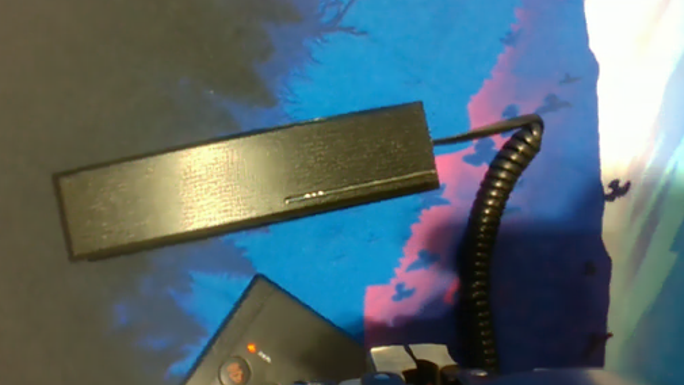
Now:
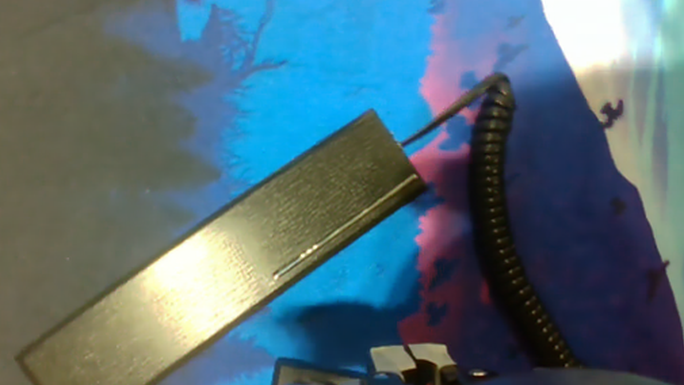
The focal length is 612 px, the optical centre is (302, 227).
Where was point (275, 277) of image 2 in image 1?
[286, 201]
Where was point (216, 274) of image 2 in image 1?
[239, 178]
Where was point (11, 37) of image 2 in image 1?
out of view
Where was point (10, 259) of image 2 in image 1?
[76, 100]
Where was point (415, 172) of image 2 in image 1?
[434, 169]
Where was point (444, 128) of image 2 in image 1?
[474, 144]
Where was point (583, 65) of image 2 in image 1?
[609, 142]
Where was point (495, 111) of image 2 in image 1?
[520, 146]
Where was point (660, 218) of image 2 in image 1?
[619, 293]
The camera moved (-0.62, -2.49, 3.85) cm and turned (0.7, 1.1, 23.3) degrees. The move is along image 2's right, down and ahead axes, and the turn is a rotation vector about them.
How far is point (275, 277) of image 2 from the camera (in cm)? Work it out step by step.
In image 1: (286, 201)
Lens distortion: small
With the camera's turn undone = (286, 201) rotated by (-0.7, -1.1, -23.3) degrees = (267, 219)
Disparity in y = 219 - 277 = -58 px
Pixels from centre = 219 - 227 = -8 px
Depth = (focal length · move down - pixels from centre · move ahead) / disparity = (612 · (-2.49) - (-8) · 3.85) / (-58) = (-1523.88 - (-30.8)) / (-58) = -1493.08 / (-58) = 25.7 cm
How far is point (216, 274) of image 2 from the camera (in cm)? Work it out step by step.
In image 1: (239, 178)
Lens distortion: small
With the camera's turn undone = (239, 178) rotated by (-0.7, -1.1, -23.3) degrees = (215, 217)
Disparity in y = 217 - 274 = -57 px
Pixels from centre = 217 - 227 = -10 px
Depth = (focal length · move down - pixels from centre · move ahead) / disparity = (612 · (-2.49) - (-10) · 3.85) / (-57) = (-1523.88 - (-38.5)) / (-57) = -1485.38 / (-57) = 26.1 cm
